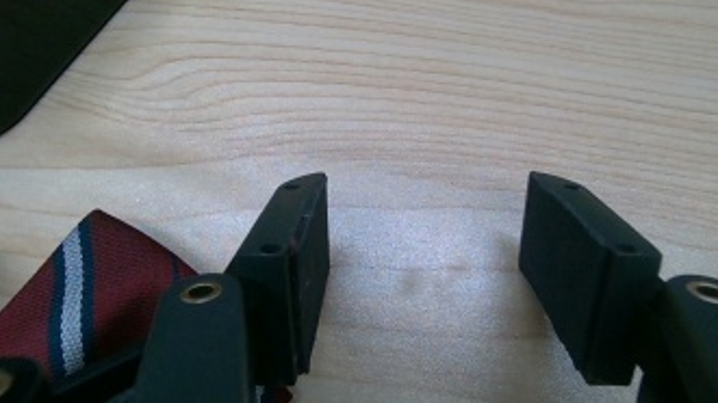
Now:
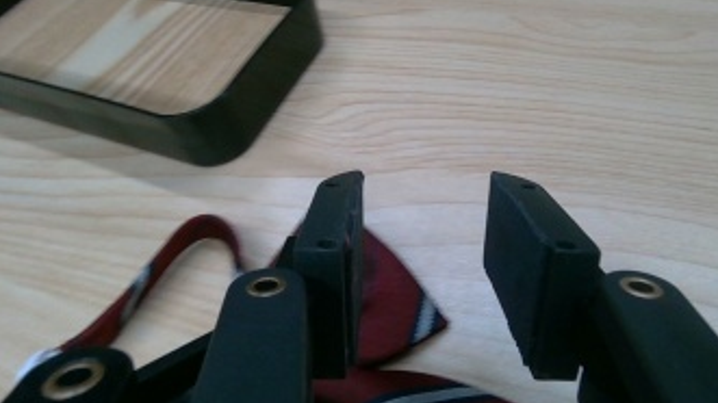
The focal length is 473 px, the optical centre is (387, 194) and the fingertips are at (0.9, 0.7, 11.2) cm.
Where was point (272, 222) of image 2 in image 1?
[38, 239]
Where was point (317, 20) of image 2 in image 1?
out of view
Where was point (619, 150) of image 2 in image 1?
[534, 129]
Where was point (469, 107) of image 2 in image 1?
[341, 67]
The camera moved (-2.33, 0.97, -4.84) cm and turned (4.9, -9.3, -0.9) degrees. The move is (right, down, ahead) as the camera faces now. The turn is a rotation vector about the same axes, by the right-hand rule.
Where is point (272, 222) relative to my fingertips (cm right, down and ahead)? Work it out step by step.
Same point in image 1: (38, 239)
Lens distortion: small
Without the rotation = (38, 239) rotated by (-4.9, 9.3, 0.9) degrees = (141, 269)
Shift in x = 141 - 272 = -131 px
Pixels from centre = 141 - 387 = -246 px
Depth = (focal length × move right - pixels from centre × move ahead) / shift = (473 × (-2.33) - (-246) × (-4.84)) / (-131) = (-1102.09 - 1190.64) / (-131) = -2292.73 / (-131) = 17.5 cm
Right of the camera = (x - centre x) × depth / focal length = (272 - 387) × 17.5 / 473 = -4.3 cm
Down from the camera = (y - centre y) × depth / focal length = (222 - 194) × 17.5 / 473 = 1.0 cm
Offset = (right, down, depth) - fingertips = (-4.3, 1.0, 17.5) - (0.9, 0.7, 11.2) = (-5.2, 0.3, 6.3) cm
Between the fingers? no
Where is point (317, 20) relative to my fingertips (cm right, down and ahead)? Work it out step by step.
Same point in image 1: out of view, so can't triangulate
Estimated depth ≈ 21.5 cm
Right of the camera = (x - centre x) × depth / focal length = (317 - 387) × 21.5 / 473 = -3.2 cm
Down from the camera = (y - centre y) × depth / focal length = (20 - 194) × 21.5 / 473 = -7.9 cm
Offset = (right, down, depth) - fingertips = (-3.2, -7.9, 21.5) - (0.9, 0.7, 11.2) = (-4.1, -8.6, 10.3) cm
Between the fingers? no
